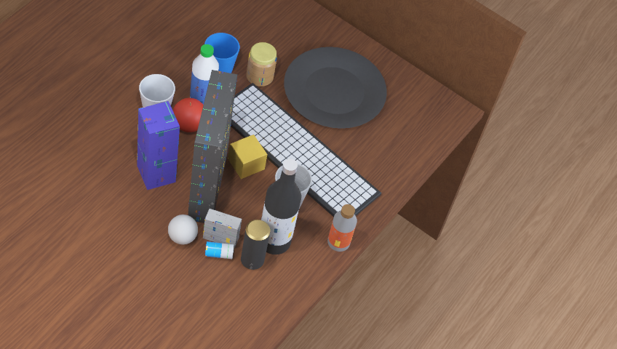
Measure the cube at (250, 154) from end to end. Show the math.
Real size ≈ 8.6 cm
Opposite edges: (230, 163), (263, 149)
Apparent size = √((263 − 230)² + (163 − 149)²) = 36 px
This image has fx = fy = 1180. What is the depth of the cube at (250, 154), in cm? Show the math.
Distance = focal length × real size / apparent size = 1180 × 8.6 / 36 = 281.9 cm
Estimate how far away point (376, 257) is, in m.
3.459
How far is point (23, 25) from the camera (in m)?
2.949
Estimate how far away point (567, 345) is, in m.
3.376
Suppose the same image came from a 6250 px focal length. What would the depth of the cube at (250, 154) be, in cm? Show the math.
Distance = focal length × real size / apparent size = 6250 × 8.6 / 36 = 1493.1 cm
